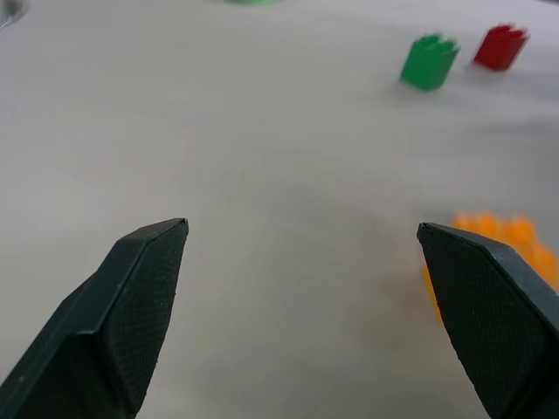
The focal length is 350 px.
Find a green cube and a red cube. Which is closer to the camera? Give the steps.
Green cube: pixel (430, 61), depth ~ 30.6 cm
Red cube: pixel (503, 43), depth ~ 35.8 cm
Comparison: 30.6 < 35.8
Answer: green cube
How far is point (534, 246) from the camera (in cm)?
13.7
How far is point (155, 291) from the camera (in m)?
0.074
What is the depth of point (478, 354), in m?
0.072
